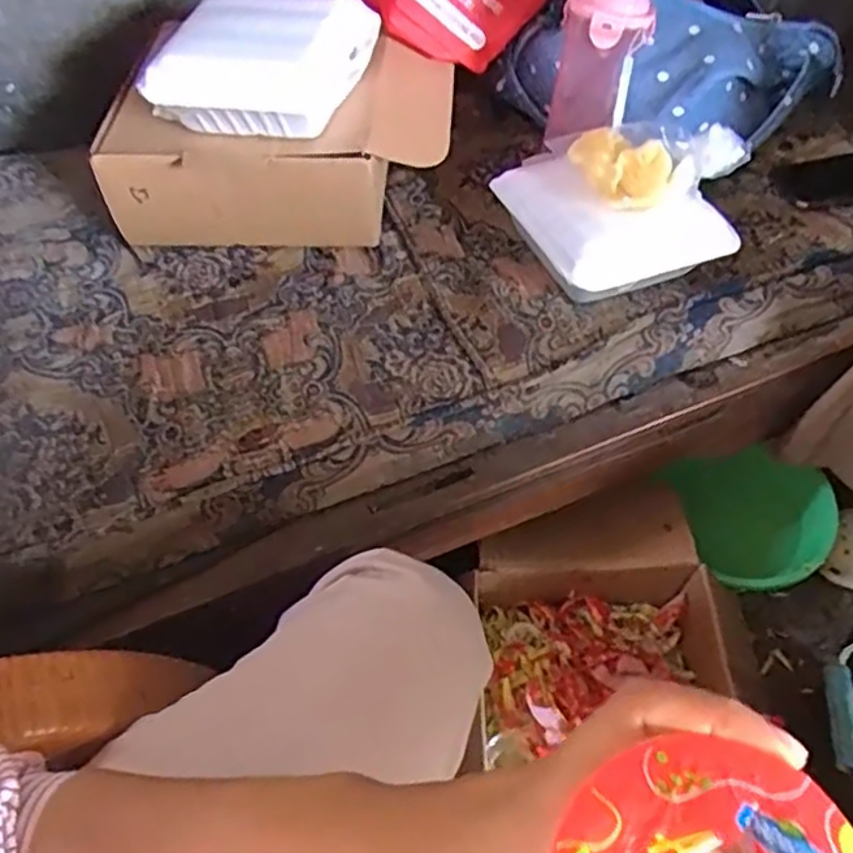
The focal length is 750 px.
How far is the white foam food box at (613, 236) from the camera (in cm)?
71.2
